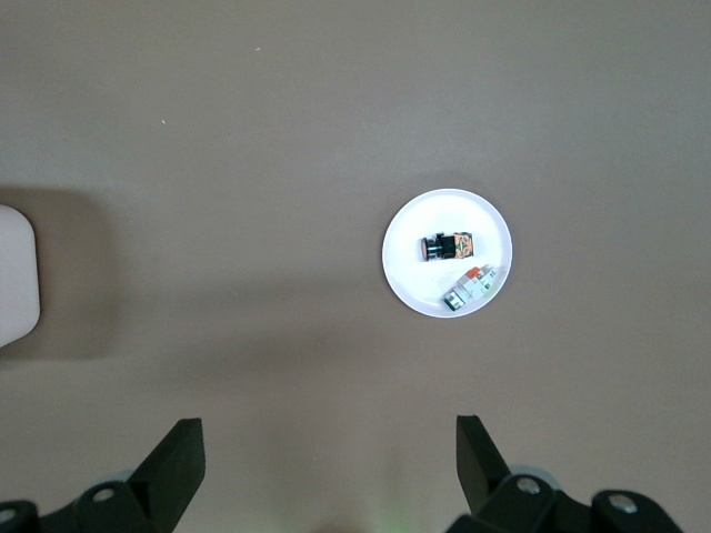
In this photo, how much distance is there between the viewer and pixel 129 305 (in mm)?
642

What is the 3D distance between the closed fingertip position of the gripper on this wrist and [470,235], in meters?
0.488

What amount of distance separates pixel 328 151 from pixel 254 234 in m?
0.160

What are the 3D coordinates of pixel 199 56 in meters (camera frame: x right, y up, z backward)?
(-0.220, 0.295, -0.592)

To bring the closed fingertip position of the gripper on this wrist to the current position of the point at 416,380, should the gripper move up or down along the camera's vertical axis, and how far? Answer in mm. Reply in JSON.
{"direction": "down", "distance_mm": 112}

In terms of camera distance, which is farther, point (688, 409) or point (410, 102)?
point (688, 409)

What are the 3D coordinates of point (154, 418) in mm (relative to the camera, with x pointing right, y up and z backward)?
(-318, -235, -668)

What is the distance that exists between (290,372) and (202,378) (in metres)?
0.136

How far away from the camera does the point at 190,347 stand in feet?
2.138

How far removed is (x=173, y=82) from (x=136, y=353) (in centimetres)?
40.3

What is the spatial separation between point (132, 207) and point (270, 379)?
0.326 meters

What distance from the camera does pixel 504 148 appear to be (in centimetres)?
61.0

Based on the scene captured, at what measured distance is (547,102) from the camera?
60.0 cm

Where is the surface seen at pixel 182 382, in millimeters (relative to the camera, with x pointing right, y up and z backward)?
(-270, -177, -660)

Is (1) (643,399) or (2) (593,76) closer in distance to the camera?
(2) (593,76)

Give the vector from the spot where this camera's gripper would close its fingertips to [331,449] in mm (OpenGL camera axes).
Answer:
(-31, -226, -511)

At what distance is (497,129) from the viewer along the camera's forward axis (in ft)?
1.987

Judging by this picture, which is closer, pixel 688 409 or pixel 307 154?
pixel 307 154

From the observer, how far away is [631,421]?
0.668 meters

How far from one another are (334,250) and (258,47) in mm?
301

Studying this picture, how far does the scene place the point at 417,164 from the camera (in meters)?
0.613

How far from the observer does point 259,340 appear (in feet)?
2.131

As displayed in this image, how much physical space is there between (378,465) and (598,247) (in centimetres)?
47.4

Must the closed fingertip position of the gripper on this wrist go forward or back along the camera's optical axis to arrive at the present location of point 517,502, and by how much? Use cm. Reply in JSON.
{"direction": "back", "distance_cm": 6.6}

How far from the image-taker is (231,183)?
0.617 m
